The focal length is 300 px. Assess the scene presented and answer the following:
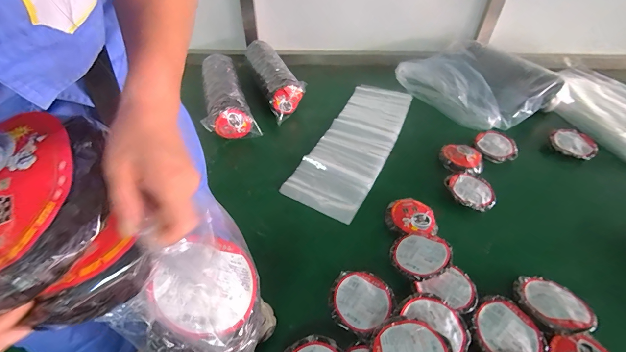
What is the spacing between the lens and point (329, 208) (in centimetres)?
110.5

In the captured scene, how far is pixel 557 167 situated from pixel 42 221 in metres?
1.699

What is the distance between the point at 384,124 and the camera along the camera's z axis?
4.817 feet

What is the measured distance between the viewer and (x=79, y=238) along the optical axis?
0.753 ft

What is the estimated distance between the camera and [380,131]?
1.423 metres

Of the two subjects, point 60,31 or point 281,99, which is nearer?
point 60,31

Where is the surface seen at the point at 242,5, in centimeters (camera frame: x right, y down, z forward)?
(-41.2, -99.1, 175.8)

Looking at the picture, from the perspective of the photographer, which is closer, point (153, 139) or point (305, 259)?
point (153, 139)

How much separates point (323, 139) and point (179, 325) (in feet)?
3.489

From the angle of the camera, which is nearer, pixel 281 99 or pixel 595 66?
pixel 281 99

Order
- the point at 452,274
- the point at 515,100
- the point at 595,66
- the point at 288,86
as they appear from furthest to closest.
the point at 595,66 → the point at 515,100 → the point at 288,86 → the point at 452,274

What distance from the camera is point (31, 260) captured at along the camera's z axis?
8.66 inches

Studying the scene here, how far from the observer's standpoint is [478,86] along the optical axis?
4.582 ft

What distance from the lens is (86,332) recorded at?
52.4 cm

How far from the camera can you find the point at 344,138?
1.372 meters

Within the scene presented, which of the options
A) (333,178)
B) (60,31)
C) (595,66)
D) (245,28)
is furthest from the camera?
(595,66)

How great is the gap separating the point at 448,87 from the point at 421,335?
1.177 meters

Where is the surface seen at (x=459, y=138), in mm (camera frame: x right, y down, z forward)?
(692, -177, 1425)

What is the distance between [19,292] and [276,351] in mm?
657

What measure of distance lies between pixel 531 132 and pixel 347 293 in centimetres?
119.2

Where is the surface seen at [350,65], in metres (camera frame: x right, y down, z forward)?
(0.230, -0.677, 1.849)

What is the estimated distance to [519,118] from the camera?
55.29 inches

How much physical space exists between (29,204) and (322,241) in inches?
33.19
